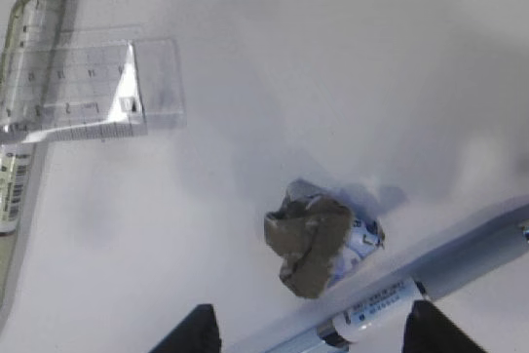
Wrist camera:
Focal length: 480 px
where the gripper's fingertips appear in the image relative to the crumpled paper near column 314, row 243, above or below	below
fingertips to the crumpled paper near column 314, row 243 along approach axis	0.03 meters
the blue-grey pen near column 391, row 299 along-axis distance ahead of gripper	0.04 meters
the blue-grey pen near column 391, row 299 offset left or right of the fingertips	0.03 meters right
